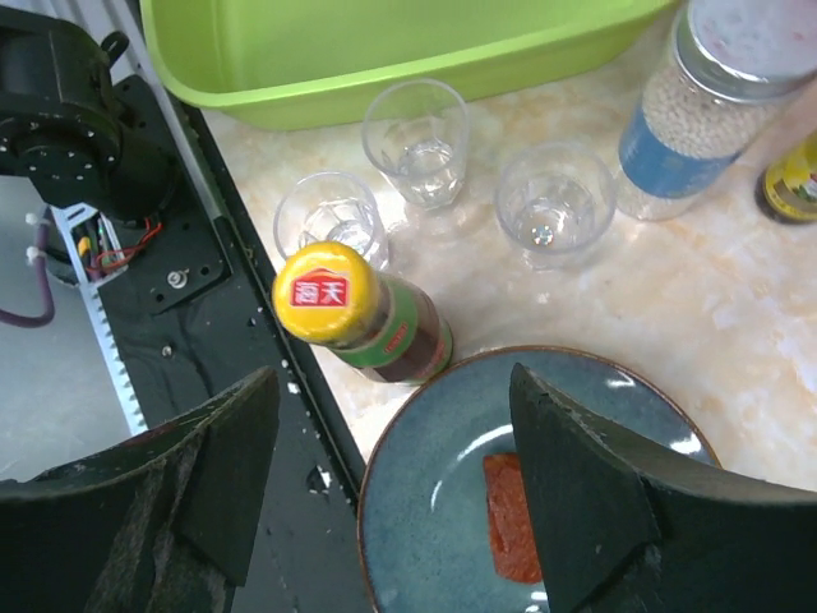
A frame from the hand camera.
Which way, left or right, should the view swing so the shot moves off the silver-lidded jar and onto the yellow-capped sauce bottle at (x=378, y=322)?
Left

Turn this picture upside down. Is the silver-lidded jar then on the left or right of the yellow-capped sauce bottle at (x=378, y=322)?
Left

